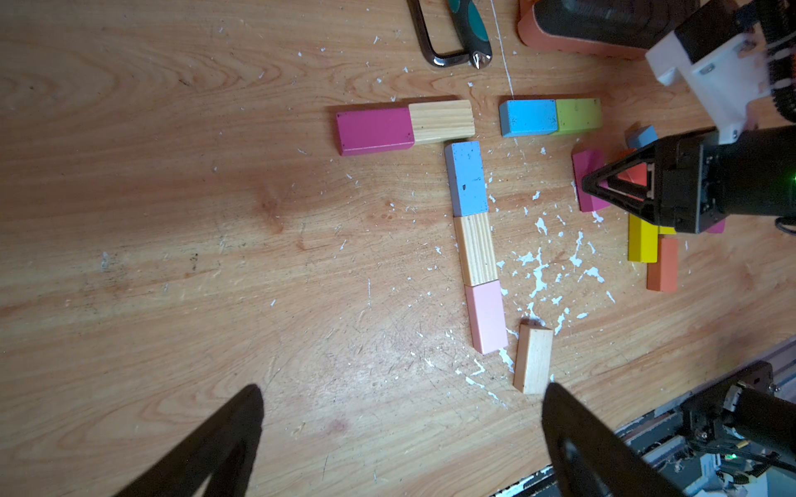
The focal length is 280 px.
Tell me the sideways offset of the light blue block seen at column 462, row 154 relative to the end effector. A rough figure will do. 0.05 m right
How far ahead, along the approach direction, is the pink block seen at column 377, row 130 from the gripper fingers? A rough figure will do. 0.17 m
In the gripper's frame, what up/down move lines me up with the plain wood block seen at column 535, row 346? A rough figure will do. 0.12 m down
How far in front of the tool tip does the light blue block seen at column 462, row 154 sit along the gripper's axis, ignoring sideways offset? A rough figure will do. 0.19 m
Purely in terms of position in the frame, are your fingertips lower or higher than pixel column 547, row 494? higher
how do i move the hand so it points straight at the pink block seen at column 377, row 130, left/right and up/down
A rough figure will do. 0.02 m left, 0.06 m up
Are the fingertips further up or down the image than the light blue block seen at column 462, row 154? down
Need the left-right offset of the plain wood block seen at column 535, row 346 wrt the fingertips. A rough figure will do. 0.13 m right
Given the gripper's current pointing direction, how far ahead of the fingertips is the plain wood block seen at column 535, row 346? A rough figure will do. 0.14 m
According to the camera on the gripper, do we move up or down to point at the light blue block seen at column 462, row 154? up
